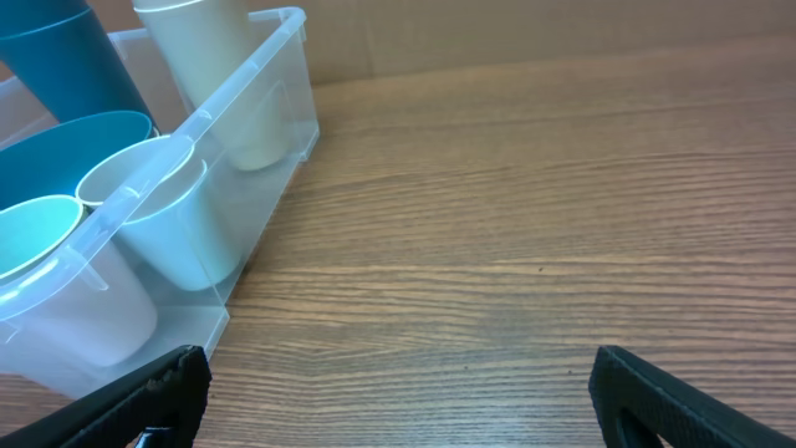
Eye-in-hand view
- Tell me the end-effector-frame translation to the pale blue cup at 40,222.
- Left by 8.8 inches, down by 1.3 inches, forward by 6.1 inches
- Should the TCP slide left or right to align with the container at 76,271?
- Left
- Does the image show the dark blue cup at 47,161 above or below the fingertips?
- Above
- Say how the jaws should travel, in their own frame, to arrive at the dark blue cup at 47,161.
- Left by 13.0 inches, down by 1.3 inches, forward by 11.6 inches
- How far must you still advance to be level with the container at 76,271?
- 2.8 inches
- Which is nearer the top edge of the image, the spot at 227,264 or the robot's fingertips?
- The spot at 227,264
